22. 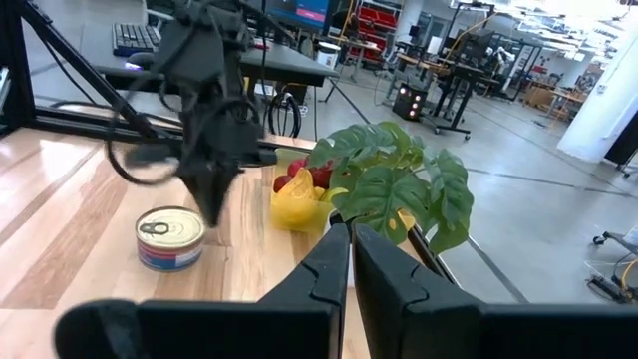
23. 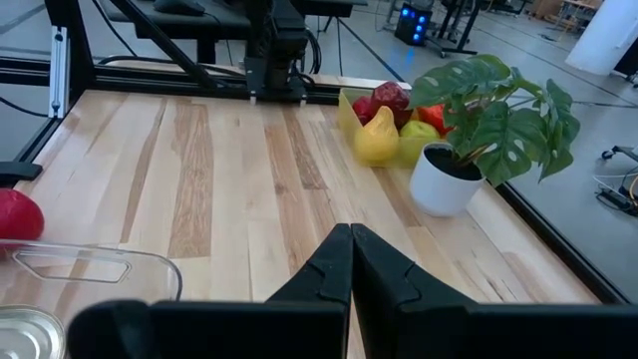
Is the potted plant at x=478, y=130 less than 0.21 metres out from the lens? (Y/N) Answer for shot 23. N
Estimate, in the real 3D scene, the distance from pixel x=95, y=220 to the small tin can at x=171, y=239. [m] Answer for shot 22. 0.14 metres
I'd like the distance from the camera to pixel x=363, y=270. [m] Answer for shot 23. 0.08 metres
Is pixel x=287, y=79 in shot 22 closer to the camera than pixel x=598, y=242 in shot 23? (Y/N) Y
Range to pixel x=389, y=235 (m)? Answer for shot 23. 0.45 metres
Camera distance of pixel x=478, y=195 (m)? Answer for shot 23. 0.57 metres
